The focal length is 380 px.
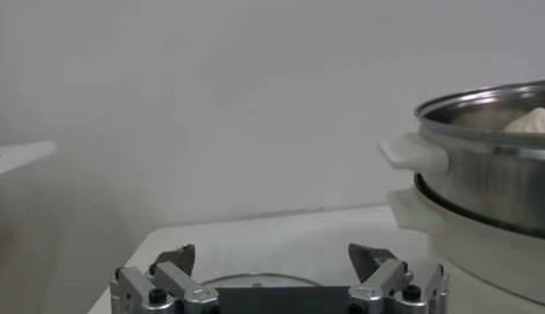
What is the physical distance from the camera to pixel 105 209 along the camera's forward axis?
75.1 cm

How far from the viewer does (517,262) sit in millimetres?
289

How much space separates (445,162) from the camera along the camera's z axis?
1.070ft

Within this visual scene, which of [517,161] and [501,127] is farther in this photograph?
[501,127]

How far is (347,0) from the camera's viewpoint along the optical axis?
0.643m

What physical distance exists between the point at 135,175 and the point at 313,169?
0.343 metres

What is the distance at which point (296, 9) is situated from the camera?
0.649m

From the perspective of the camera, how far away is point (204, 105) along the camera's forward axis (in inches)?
27.33

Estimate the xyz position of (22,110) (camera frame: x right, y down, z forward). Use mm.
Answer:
(-480, -89, 705)

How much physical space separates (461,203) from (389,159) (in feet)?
0.223

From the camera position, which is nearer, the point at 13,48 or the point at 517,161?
the point at 517,161

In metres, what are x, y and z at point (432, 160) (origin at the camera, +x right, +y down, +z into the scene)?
(0.135, 0.003, 0.330)

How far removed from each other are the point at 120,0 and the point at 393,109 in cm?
51.3

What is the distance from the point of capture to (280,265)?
1.850 feet

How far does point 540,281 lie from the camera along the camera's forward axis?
0.280m

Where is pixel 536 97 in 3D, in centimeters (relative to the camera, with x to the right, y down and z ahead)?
(31.1, -7.0, 46.6)

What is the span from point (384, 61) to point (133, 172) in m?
0.505

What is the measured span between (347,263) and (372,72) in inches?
12.86

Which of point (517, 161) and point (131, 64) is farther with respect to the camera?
point (131, 64)

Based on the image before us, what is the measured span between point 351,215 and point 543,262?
43.0 centimetres

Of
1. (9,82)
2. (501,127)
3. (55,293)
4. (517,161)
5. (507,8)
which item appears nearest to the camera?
(517,161)

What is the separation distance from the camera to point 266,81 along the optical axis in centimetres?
68.0

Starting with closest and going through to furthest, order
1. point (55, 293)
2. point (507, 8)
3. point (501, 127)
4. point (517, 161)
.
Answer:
point (517, 161) < point (501, 127) < point (507, 8) < point (55, 293)
